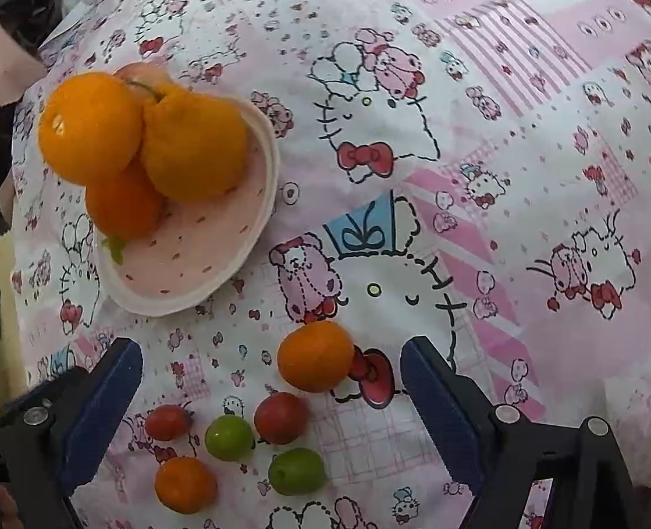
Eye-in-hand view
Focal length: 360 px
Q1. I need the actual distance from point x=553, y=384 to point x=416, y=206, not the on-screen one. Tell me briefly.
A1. Roughly 13.9 cm in a straight line.

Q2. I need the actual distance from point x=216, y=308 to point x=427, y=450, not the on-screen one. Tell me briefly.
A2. Roughly 17.6 cm in a straight line.

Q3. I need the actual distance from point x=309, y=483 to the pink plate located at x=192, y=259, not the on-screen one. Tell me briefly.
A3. Roughly 18.9 cm in a straight line.

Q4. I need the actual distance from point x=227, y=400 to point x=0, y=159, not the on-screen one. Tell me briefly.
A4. Roughly 54.9 cm in a straight line.

